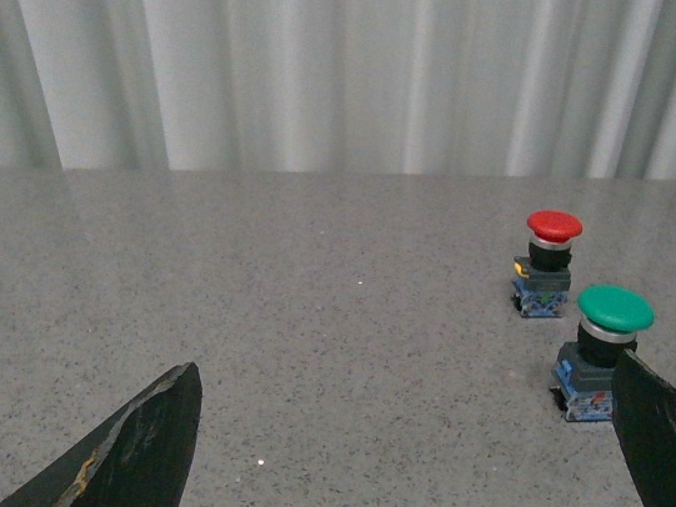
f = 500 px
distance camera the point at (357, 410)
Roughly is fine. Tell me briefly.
Looks like 29 cm.
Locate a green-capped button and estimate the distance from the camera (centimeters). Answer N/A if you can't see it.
(604, 351), 26 cm
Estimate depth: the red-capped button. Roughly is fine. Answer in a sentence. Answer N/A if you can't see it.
It's 36 cm away.
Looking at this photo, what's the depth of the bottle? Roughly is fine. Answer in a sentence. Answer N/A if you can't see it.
N/A
